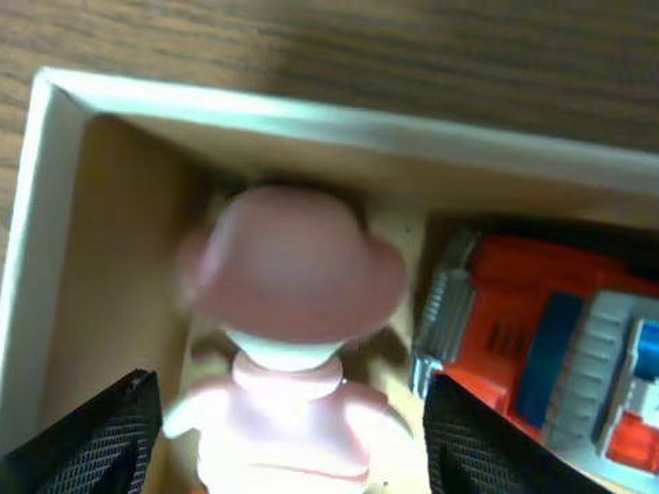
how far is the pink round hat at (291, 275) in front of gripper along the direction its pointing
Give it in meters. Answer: Around 0.029 m.
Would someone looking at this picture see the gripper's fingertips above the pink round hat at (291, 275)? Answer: No.
